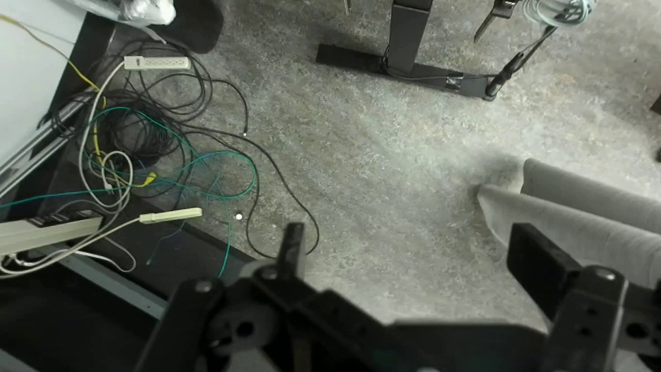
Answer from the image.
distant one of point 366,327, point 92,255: point 92,255
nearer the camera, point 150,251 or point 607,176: point 607,176
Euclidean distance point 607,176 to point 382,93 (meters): 0.87
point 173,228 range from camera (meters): 1.60
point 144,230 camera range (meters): 1.62
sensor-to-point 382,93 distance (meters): 1.46
